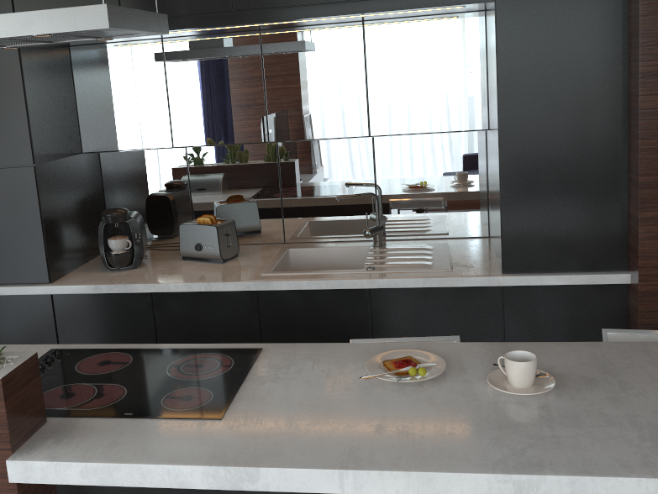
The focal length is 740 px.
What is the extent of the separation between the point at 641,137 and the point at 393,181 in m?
1.29

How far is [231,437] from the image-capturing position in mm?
1905

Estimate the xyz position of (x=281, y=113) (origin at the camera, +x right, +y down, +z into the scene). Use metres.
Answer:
(-0.23, -0.65, 3.58)

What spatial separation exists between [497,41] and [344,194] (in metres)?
1.21

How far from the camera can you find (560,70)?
2920 mm

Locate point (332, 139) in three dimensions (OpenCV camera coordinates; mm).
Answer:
(17, -549, 3778)

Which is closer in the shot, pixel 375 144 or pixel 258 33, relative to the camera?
pixel 258 33

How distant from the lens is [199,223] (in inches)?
144

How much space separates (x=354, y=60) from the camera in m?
3.48

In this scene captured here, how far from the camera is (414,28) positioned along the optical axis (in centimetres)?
340

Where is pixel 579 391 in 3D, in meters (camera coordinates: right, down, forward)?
(0.67, 0.38, 2.05)

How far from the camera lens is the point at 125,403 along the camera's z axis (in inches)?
83.6

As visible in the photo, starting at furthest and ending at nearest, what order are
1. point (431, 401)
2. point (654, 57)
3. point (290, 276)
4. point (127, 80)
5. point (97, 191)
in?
point (97, 191), point (127, 80), point (290, 276), point (654, 57), point (431, 401)

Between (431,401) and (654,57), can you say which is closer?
(431,401)

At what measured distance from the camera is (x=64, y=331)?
349 centimetres

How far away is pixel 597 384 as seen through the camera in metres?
2.09

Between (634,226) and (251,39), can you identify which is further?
(251,39)

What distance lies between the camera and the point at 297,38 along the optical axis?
3.48 m

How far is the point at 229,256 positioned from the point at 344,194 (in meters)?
0.68

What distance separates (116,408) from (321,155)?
2.02 m

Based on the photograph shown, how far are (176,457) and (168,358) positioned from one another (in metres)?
0.66

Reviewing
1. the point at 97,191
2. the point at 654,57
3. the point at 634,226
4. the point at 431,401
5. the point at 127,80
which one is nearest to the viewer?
the point at 431,401

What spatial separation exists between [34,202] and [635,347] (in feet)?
8.38
